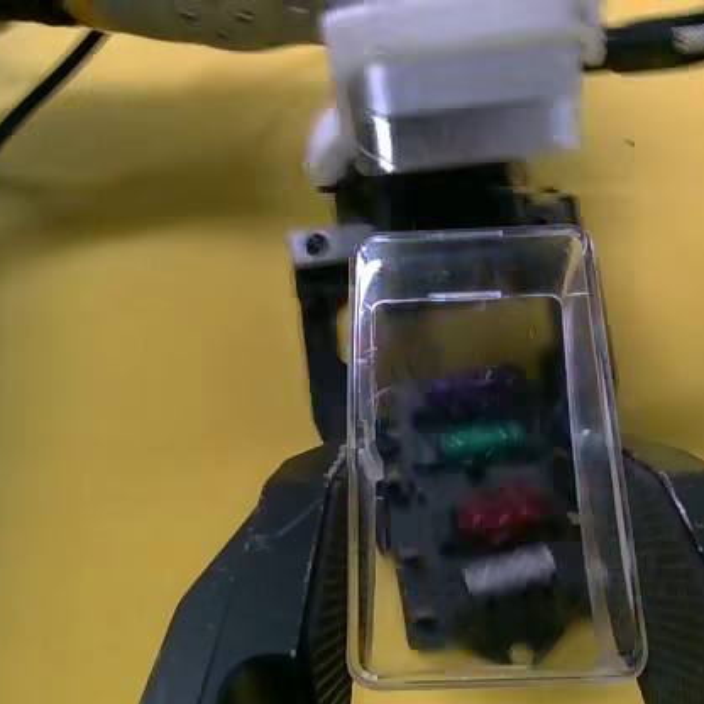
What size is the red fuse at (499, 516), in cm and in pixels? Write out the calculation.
True size ≈ 1.4 cm
Edges: (457, 525), (547, 507)
Size in pixels = sqrt((547 - 457)^2 + (525 - 507)^2) = 92 px
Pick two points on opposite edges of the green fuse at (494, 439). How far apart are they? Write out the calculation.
True size ≈ 1.3 cm
Edges: (440, 445), (525, 436)
Size in pixels = sqrt((525 - 440)^2 + (445 - 436)^2) = 85 px
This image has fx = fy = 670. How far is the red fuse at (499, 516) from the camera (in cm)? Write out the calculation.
Depth = focal length * true size / size in pixels = 670 * 1.4 / 92 = 10.2 cm
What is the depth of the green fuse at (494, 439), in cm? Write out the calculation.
Depth = focal length * true size / size in pixels = 670 * 1.3 / 85 = 10.2 cm
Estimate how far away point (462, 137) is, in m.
0.114
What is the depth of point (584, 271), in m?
0.105
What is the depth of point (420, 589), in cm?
9.9
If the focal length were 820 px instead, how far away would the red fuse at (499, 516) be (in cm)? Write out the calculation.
Depth = focal length * true size / size in pixels = 820 * 1.4 / 92 = 12.5 cm
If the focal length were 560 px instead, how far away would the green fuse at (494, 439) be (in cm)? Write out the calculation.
Depth = focal length * true size / size in pixels = 560 * 1.3 / 85 = 8.6 cm
